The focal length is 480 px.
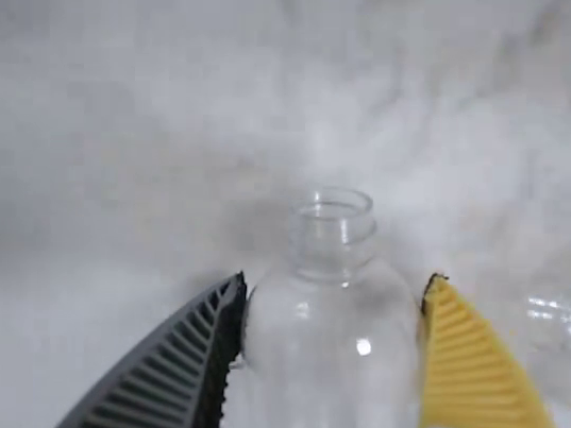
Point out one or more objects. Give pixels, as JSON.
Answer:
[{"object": "clear bottle", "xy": [331, 334]}]

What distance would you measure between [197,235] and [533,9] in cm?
10.7

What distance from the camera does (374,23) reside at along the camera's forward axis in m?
0.122

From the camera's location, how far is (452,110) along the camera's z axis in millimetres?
129

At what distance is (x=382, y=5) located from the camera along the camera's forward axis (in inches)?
4.77

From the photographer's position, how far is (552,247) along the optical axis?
0.459ft

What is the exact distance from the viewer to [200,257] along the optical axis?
14.2 centimetres

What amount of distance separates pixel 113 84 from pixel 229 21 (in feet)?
0.113

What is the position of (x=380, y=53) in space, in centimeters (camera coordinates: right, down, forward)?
(2.4, -4.1, 12.4)

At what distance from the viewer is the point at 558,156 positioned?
0.433 feet

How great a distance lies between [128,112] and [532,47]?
0.350 feet

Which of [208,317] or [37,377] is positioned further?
[37,377]

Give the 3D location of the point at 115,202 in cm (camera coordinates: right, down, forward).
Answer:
(-4.8, -0.3, 13.7)

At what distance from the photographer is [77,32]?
123 millimetres

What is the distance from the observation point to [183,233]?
0.459 ft

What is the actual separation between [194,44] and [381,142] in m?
0.056
